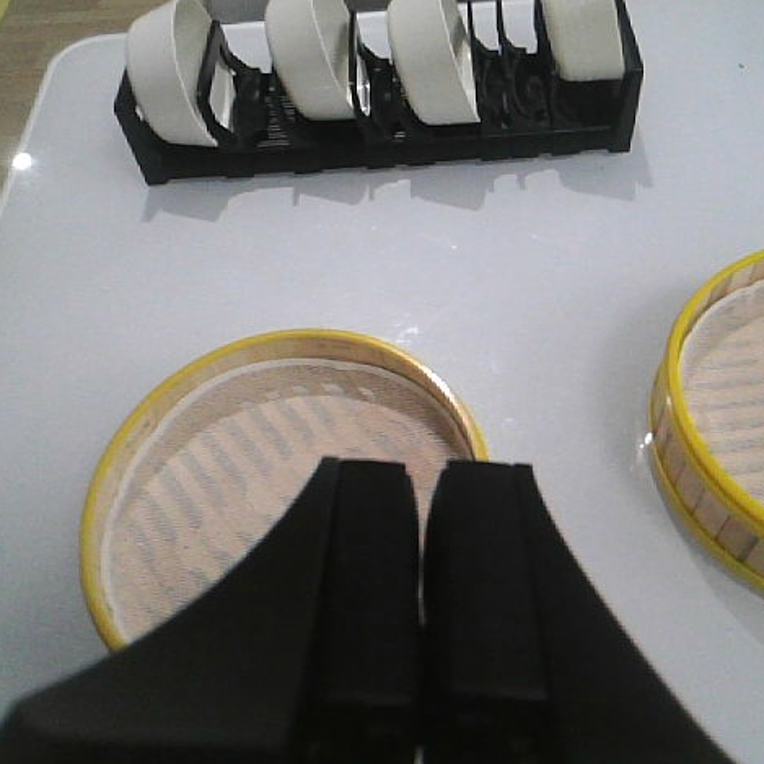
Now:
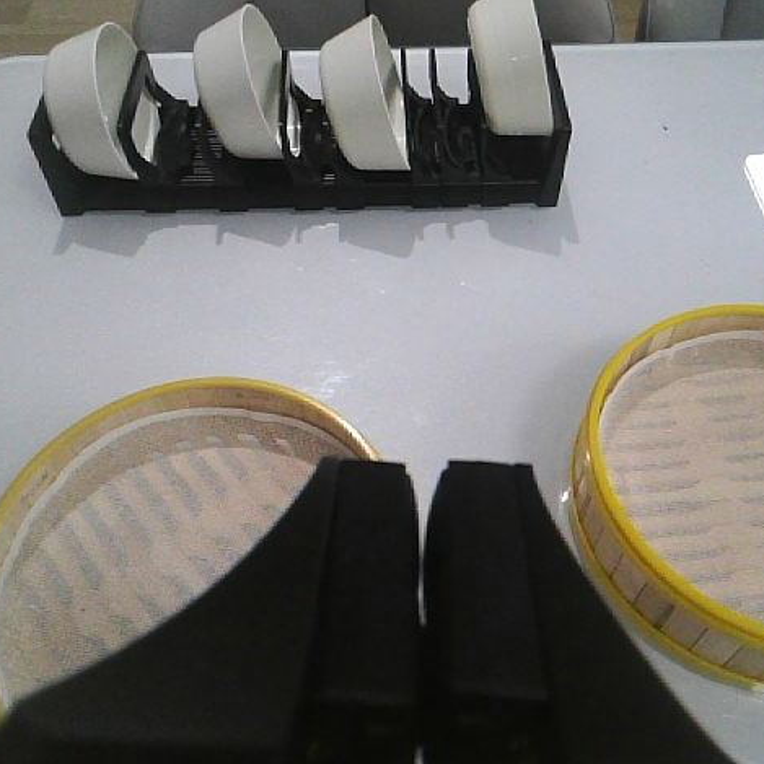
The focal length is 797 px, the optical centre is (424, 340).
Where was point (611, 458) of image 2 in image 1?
[692, 397]
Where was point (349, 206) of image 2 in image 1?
[420, 161]
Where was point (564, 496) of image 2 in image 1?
[646, 436]
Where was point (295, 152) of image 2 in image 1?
[366, 111]
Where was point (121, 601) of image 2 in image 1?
[220, 539]
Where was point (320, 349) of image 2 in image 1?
[396, 302]
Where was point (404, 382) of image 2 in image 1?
[480, 331]
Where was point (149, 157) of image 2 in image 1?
[226, 124]
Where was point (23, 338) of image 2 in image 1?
[119, 300]
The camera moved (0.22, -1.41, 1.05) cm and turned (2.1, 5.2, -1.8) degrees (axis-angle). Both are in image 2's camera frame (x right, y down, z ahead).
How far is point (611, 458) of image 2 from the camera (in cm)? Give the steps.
Same point in image 1: (692, 397)
Lens distortion: small
With the camera's turn undone = (692, 397) rotated by (-2.1, -5.2, 1.8) degrees = (612, 432)
Parallax in y = 432 - 458 = -26 px
Pixels from centre = 432 - 340 = 92 px
Depth = (focal length · move down - pixels from centre · move ahead) / parallax = (797 · (-1.41) - 92 · 1.05) / (-26) = (-1123.77 - 96.6) / (-26) = -1220.37 / (-26) = 46.9 cm
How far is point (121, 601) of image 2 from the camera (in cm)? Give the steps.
Same point in image 1: (220, 539)
Lens distortion: small
With the camera's turn undone = (220, 539) rotated by (-2.1, -5.2, 1.8) degrees = (131, 569)
Parallax in y = 569 - 601 = -32 px
Pixels from centre = 569 - 340 = 229 px
Depth = (focal length · move down - pixels from centre · move ahead) / parallax = (797 · (-1.41) - 229 · 1.05) / (-32) = (-1123.77 - 240.45) / (-32) = -1364.22 / (-32) = 42.6 cm
